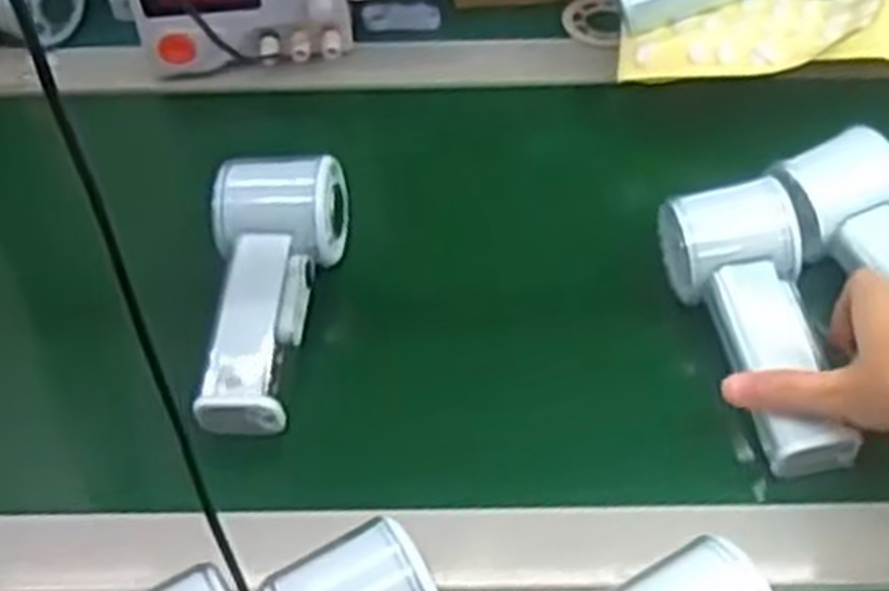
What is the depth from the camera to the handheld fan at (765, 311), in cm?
56.1
